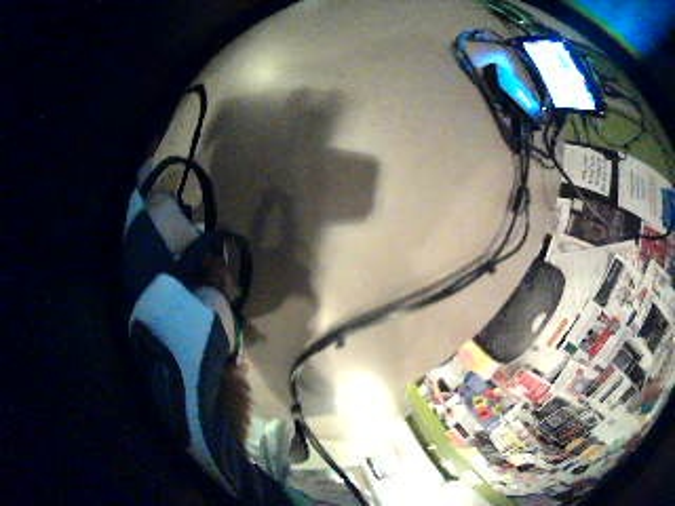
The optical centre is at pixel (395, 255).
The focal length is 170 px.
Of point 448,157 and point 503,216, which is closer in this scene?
point 448,157

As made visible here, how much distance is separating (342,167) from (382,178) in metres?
0.026

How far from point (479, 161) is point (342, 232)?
133 mm

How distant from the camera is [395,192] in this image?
0.109m

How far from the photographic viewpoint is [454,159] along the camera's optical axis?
0.119m

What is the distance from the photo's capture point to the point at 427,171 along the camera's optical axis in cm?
11.4

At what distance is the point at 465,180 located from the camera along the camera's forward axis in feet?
0.427

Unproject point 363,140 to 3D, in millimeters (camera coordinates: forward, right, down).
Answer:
(89, -19, -70)

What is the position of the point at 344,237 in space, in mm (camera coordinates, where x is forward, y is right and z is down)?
(105, -32, -11)

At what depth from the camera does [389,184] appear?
105 mm

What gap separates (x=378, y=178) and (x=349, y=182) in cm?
1.9

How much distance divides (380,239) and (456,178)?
0.080m

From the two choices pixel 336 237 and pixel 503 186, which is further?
pixel 503 186

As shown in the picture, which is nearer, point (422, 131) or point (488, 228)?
point (422, 131)

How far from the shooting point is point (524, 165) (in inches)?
5.96

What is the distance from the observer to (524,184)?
6.19 inches

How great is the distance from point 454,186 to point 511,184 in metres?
0.095

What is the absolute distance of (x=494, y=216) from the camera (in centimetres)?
16.2

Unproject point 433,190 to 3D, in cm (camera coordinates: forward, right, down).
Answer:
(12.1, 2.8, -4.8)

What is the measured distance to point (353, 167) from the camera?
0.300 feet

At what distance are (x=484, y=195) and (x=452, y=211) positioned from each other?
0.147 ft
